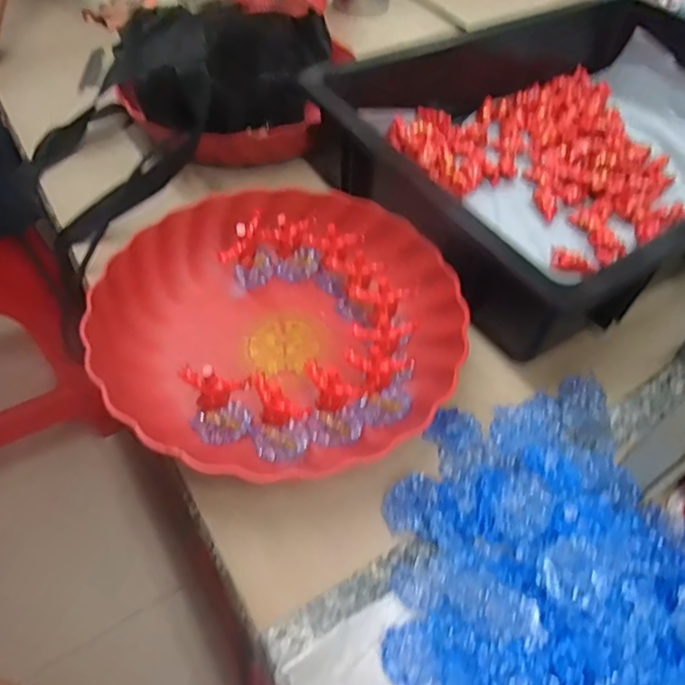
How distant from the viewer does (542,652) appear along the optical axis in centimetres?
26.9

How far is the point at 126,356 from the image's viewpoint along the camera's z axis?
0.366 meters

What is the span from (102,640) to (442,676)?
857 mm

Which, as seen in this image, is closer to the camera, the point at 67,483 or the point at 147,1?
the point at 147,1

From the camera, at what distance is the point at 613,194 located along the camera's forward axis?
0.512m

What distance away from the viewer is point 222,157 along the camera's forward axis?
1.649 ft

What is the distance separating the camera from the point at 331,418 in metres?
0.363

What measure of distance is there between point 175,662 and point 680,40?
3.636 ft

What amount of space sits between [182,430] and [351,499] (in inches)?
4.49

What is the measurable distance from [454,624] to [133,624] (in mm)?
842

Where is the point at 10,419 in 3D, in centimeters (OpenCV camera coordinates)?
(-63.3, 14.7, 106.9)

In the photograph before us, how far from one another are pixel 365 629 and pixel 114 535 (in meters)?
0.865

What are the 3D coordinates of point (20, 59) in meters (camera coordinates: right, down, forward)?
(-0.372, -0.327, 0.647)

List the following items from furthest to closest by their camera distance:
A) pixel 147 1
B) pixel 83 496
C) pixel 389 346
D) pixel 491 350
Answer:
pixel 83 496 > pixel 147 1 > pixel 491 350 > pixel 389 346

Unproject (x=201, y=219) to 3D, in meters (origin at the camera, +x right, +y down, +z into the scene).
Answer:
(-0.110, -0.096, 0.434)

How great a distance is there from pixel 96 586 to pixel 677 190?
3.417 feet

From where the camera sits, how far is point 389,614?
302 millimetres

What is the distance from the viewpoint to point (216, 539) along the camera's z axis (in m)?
0.323

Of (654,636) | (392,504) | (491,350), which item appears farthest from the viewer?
(491,350)

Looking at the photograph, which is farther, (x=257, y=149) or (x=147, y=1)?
(x=147, y=1)

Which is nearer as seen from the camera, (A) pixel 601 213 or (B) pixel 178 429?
(B) pixel 178 429

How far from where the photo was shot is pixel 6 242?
2.694ft

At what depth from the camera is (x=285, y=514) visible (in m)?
0.338
